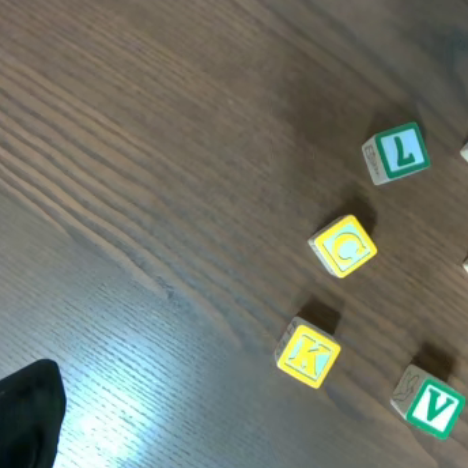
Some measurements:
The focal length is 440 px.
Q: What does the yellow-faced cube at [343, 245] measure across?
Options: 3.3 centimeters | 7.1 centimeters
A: 3.3 centimeters
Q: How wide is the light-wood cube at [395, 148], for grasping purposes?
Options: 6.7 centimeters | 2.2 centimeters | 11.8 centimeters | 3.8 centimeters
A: 3.8 centimeters
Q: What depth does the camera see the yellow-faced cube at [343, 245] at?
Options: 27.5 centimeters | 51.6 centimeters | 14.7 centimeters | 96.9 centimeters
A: 27.5 centimeters
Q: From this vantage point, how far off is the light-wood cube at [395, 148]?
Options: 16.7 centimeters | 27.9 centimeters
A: 27.9 centimeters
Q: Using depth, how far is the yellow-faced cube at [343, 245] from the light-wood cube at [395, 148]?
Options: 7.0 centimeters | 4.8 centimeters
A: 7.0 centimeters
